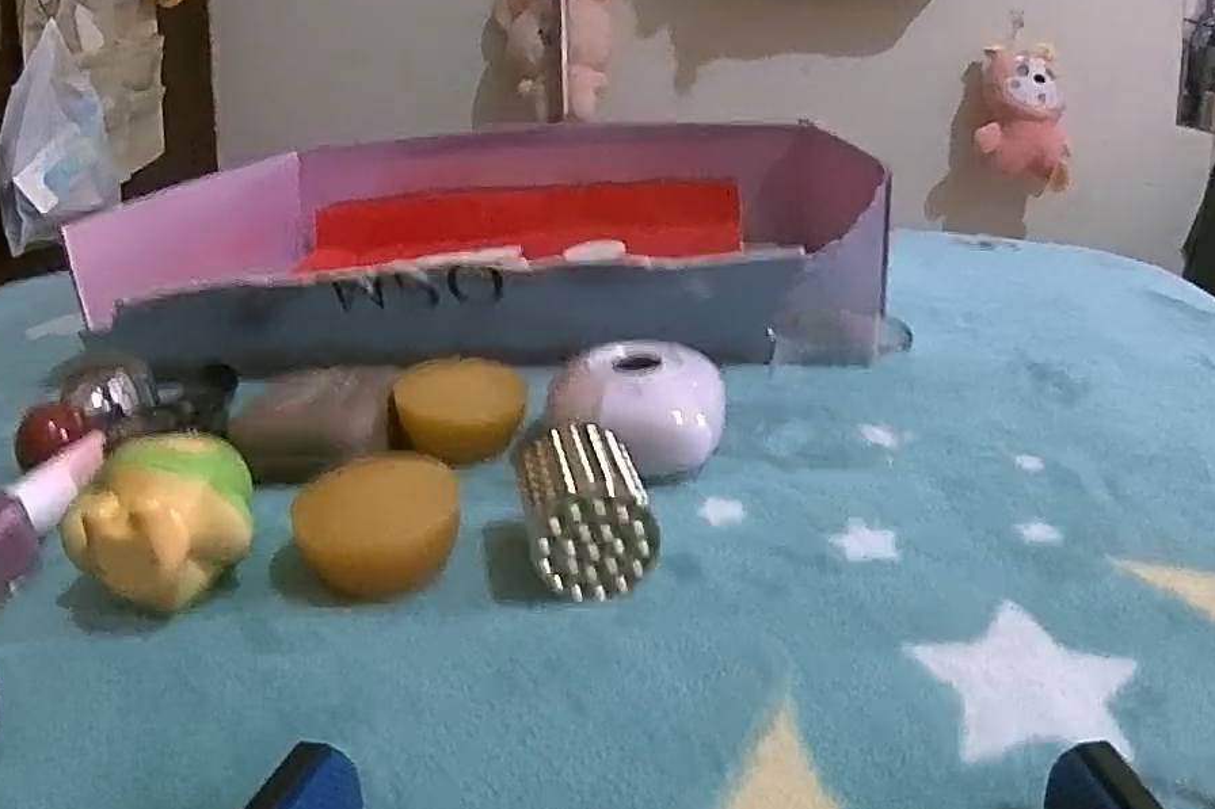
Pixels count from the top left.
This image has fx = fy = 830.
Prompt: Drag the pink box near (190, 247) horizontally toward the nearest side edge of the frame. Which of its sides is at the back, right or left?
Response: right

Prompt: Between the studded silver cylinder near (589, 516) and the red ball, which has the larger pixel column number, counting from the image's left edge: the studded silver cylinder near (589, 516) or the red ball?
Response: the studded silver cylinder

Prompt: If someone at the camera is told to take the leftmost of the two, which do they pick, the studded silver cylinder near (589, 516) or the red ball?
Response: the red ball

